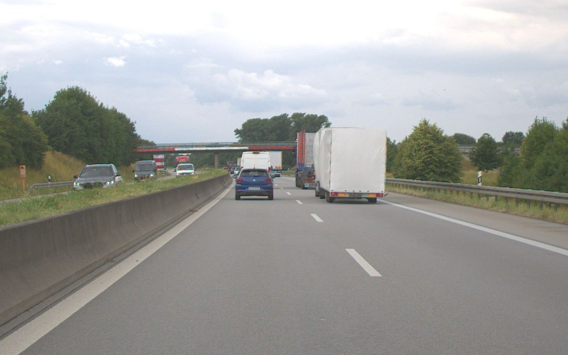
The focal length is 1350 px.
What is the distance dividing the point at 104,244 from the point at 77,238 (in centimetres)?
221

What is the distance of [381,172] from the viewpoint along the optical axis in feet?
172

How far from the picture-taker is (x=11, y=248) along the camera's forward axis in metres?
13.7

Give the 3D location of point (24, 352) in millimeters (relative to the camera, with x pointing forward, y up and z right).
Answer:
(10776, -1392, -2077)

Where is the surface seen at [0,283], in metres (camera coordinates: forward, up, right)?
(12.95, -1.01, -2.72)

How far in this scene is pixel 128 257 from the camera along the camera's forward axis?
21.4 metres

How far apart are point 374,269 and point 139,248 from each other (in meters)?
5.94

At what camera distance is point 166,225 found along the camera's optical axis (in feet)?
98.1

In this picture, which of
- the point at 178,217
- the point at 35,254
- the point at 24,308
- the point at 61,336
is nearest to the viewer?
the point at 61,336

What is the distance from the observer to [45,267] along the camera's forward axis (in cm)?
1523

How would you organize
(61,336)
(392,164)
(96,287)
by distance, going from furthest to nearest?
(392,164), (96,287), (61,336)

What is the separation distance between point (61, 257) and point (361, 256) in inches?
263

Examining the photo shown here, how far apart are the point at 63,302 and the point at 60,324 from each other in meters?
2.05

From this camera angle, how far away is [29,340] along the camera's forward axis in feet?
37.7

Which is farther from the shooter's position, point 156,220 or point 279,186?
point 279,186

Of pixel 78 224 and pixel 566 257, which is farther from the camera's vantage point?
pixel 566 257

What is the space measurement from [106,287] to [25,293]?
2.77 meters

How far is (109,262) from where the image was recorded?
19570mm

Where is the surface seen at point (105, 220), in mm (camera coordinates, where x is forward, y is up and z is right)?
(21104, -662, -2793)

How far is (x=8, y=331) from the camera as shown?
1195 cm

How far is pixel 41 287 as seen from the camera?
14.4 m

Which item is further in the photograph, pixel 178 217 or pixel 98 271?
pixel 178 217

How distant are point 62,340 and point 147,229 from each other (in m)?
14.5
